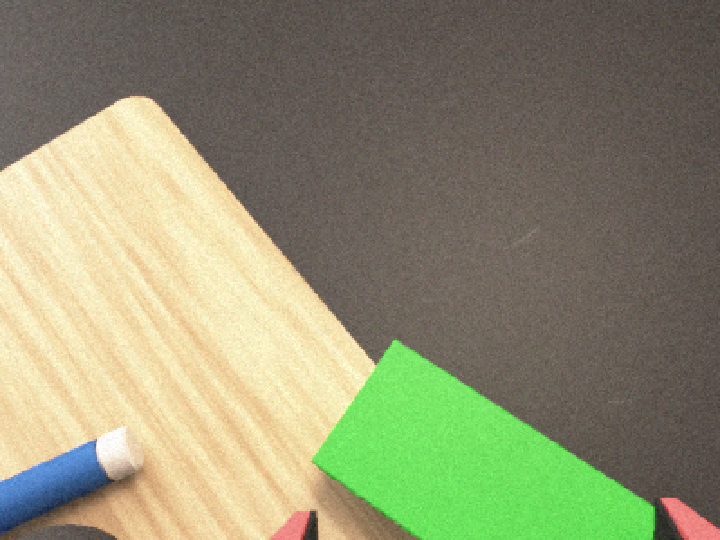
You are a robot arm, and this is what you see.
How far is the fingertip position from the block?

Approx. 2.0 cm.

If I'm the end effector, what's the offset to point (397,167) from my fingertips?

2.5 cm left, 7.4 cm up and 11.0 cm forward.

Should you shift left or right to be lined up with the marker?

Left.

